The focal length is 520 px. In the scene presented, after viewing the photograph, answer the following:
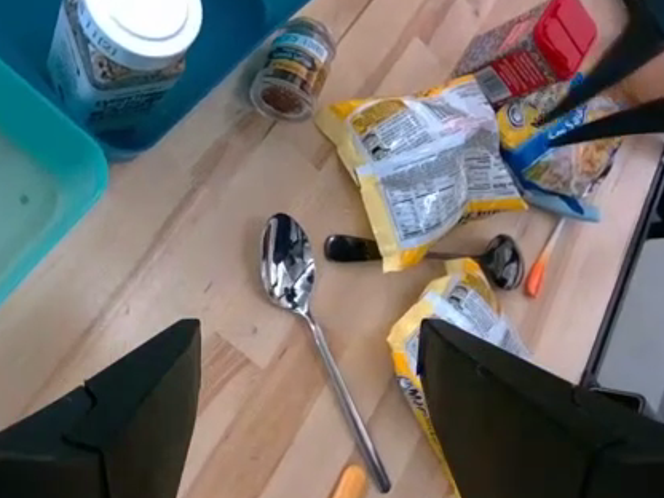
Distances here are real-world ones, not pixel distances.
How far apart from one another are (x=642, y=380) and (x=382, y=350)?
6.541 feet

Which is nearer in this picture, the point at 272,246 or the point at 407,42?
the point at 272,246

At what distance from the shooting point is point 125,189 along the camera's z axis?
27.7cm

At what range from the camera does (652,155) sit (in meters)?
0.605

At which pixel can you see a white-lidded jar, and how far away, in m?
(128, 37), 0.178 m

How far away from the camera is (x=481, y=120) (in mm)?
378

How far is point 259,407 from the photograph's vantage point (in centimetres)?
31.1

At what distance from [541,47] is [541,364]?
25.6cm

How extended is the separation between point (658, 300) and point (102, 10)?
235.3 centimetres

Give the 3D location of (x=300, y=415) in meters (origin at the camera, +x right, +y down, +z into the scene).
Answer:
(-0.021, 0.105, 0.327)

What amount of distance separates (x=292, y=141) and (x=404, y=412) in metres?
0.205

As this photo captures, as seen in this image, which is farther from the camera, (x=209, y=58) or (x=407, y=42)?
(x=407, y=42)

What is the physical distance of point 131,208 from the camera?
0.278 m

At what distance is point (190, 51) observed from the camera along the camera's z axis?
30.5 cm

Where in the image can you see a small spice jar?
(292, 66)

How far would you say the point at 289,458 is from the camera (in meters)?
0.320

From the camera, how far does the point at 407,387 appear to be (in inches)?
13.69

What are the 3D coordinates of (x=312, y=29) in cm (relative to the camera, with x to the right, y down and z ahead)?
(-1.3, -13.4, 31.5)

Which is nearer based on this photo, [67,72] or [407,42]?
[67,72]
